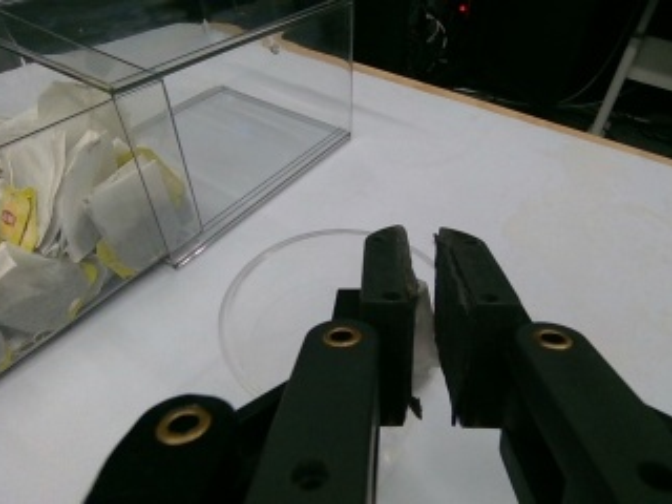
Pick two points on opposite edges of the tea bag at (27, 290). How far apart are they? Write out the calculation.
Actual size ≈ 3.4 cm
Opposite edges: (18, 328), (37, 255)
Size in pixels = sqrt((37 - 18)^2 + (328 - 255)^2) = 75 px
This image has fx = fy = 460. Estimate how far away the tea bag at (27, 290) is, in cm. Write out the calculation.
Distance from the camera = focal length * actual size / size in pixels = 460 * 3.4 / 75 = 20.9 cm
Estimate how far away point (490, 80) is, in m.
1.788
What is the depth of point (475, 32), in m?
1.762
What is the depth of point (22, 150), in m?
0.214
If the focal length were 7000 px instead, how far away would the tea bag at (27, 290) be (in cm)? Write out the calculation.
Distance from the camera = focal length * actual size / size in pixels = 7000 * 3.4 / 75 = 317.3 cm
